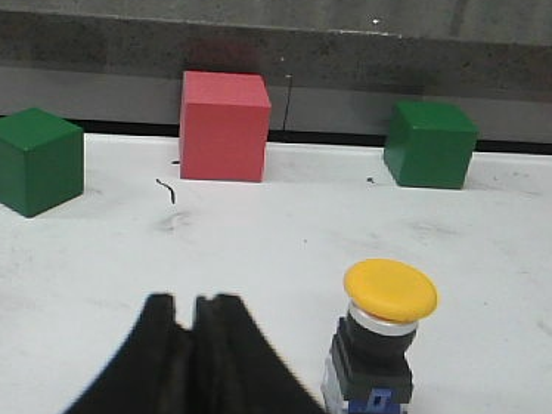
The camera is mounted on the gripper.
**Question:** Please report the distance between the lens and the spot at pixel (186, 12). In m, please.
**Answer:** Close to 0.547 meters.

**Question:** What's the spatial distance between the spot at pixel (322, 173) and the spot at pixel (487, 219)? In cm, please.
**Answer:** Roughly 11.9 centimeters.

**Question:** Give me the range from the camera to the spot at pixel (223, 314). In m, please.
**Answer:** 0.112 meters or so.

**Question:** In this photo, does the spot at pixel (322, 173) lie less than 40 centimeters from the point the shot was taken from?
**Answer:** No.

